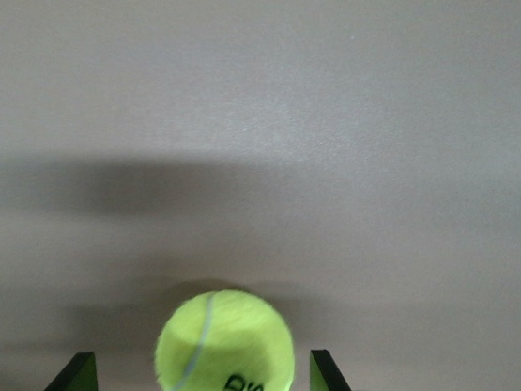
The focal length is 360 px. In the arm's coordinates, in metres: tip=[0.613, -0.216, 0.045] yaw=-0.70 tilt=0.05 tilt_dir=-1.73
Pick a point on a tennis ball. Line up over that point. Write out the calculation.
Tennis ball: at (223, 356)
Going straight down, the gripper lands at: (203, 359)
Gap right in the image ≈ 0.010 m
Gap up in the image ≈ 0.006 m
Image right, in the arm's axes = (cos(yaw), sin(yaw)) = (cos(-0.70), sin(-0.70)) = (0.765, -0.644)
Image up, in the arm's axes = (-sin(yaw), cos(yaw)) = (0.644, 0.765)
Move = gap right × image right + gap up × image up = 0.010 × (0.765, -0.644) + 0.006 × (0.644, 0.765) = (0.012, -0.002) m
Goal = tip + move = (0.613, -0.216) + (0.012, -0.002) = (0.625, -0.218) m
Length of the move = √(0.012² + (-0.002)²) = 0.012 m
Already lined up (within 0.02 m)? 0.012 < 0.02, so yes
